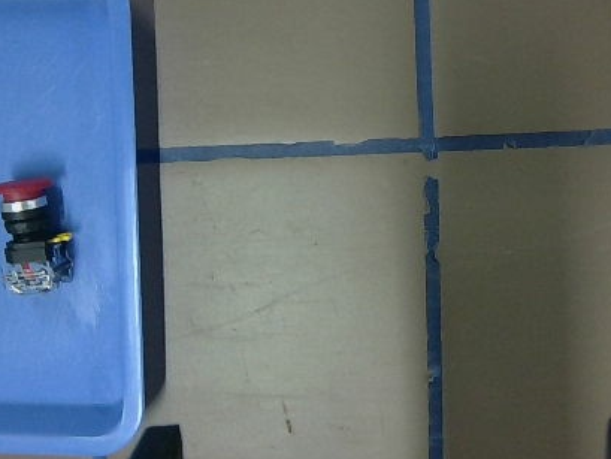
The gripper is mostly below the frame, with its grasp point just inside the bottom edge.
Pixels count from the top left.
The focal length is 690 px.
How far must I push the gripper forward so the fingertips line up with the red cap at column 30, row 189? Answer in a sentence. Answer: For the fingertips to be even with the red cap at column 30, row 189, the arm must advance 29.8 cm.
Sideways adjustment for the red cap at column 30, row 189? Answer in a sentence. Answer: Seen from the wrist camera, the red cap at column 30, row 189 is offset from the fingertips by 21.5 cm to the left.
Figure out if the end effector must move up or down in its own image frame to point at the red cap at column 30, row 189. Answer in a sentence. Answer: In my own camera frame, to point at the red cap at column 30, row 189 I have to go up.
